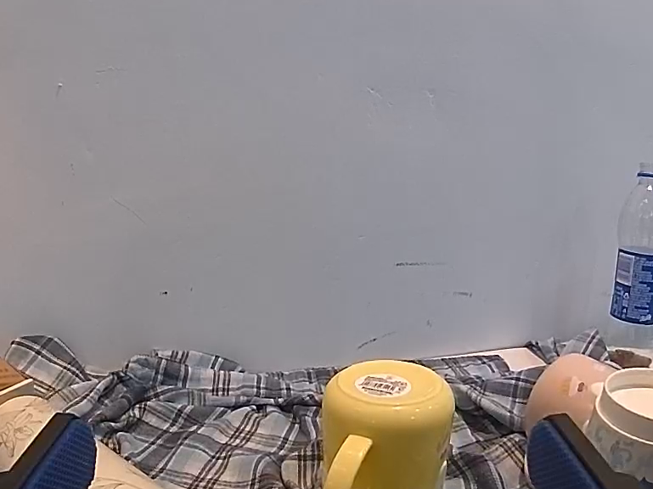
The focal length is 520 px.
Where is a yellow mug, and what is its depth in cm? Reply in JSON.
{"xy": [385, 411], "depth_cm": 28.4}
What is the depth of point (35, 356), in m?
0.43
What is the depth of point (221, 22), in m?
0.45
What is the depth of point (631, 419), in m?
0.18
